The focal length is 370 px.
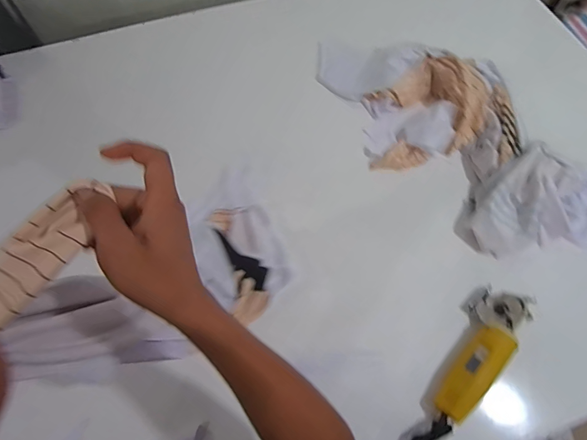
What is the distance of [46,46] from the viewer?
1030mm

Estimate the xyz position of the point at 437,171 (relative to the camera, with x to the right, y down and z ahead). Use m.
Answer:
(0.316, -0.107, 0.799)

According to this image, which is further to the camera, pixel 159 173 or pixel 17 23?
pixel 17 23

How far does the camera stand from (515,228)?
0.703 metres

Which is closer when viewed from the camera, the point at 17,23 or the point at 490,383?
the point at 490,383

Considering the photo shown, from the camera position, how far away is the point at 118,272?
0.898 ft

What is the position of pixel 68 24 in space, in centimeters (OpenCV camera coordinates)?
(-68.4, -59.4, 112.6)

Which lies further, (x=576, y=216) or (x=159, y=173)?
(x=576, y=216)

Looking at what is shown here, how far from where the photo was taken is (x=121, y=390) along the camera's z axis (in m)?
0.615

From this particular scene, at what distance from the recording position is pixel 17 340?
35.1 centimetres

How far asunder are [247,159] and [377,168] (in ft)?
0.959

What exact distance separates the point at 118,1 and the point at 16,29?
0.293m

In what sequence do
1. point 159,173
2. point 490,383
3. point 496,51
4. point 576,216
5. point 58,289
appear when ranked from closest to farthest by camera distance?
point 159,173
point 58,289
point 490,383
point 576,216
point 496,51

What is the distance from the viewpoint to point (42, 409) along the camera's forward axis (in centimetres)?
57.2

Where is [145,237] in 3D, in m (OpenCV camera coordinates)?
(-0.110, 0.013, 0.276)

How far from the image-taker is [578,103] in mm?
1012

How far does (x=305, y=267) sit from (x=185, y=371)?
0.924 ft

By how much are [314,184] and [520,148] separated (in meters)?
0.432

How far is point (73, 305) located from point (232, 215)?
0.363m

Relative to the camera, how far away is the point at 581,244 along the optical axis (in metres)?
0.703

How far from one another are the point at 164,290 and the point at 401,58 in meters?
0.829

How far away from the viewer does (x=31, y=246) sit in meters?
0.282

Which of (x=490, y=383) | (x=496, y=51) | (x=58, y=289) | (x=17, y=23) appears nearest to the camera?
(x=58, y=289)
